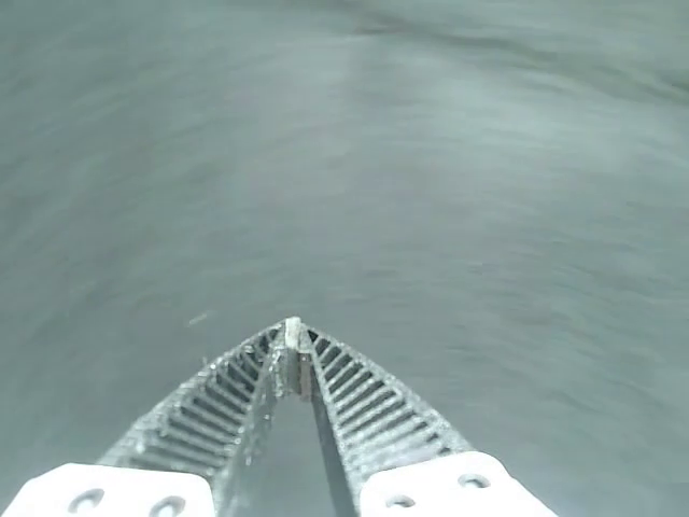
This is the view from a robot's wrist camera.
i need the depth for the point at (254, 138)
around 6.4 in

Looking at this photo, what's the depth of the point at (160, 63)?
around 6.8 in

Pick the farther one: the point at (444, 23) or the point at (318, 381).
the point at (444, 23)

Camera-to-point at (497, 273) range?
around 5.9 in

What's the camera depth reading for the point at (255, 140)?
around 6.4 in

How far back from the lens is the point at (384, 176)?
around 6.2 in

